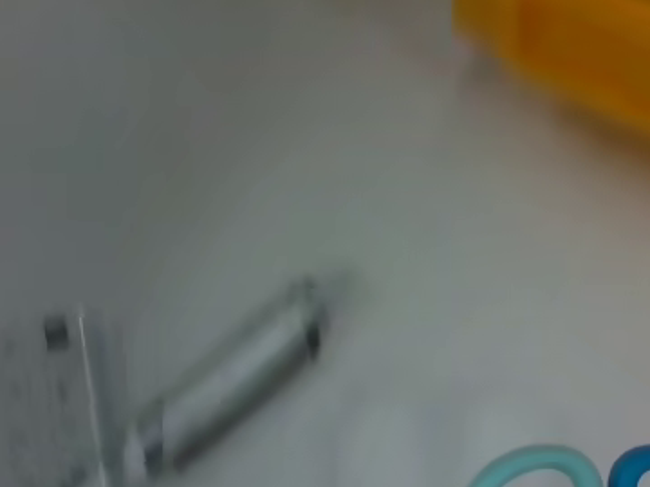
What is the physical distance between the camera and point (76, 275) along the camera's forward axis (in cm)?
27.4

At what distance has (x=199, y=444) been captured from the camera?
0.828 feet

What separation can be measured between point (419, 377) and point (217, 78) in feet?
0.314

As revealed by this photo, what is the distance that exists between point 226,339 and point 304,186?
0.044 m

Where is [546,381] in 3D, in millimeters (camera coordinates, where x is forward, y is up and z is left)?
(253, -32, -51)

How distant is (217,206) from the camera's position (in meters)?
0.276

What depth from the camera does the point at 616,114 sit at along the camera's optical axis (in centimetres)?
23.8

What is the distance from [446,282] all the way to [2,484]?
0.115 meters

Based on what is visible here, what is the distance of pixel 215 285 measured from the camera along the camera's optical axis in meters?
0.269

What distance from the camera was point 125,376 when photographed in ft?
0.866

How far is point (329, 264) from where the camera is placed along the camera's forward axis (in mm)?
268

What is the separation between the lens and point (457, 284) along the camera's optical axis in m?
0.263

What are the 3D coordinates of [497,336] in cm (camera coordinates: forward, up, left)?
(25.8, -2.2, -4.1)

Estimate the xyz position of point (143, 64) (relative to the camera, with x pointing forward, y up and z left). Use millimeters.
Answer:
(291, 47, 48)

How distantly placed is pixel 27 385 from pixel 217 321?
46mm

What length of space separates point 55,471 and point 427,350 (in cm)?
9.0

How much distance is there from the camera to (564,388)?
252mm

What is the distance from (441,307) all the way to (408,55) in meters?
0.069
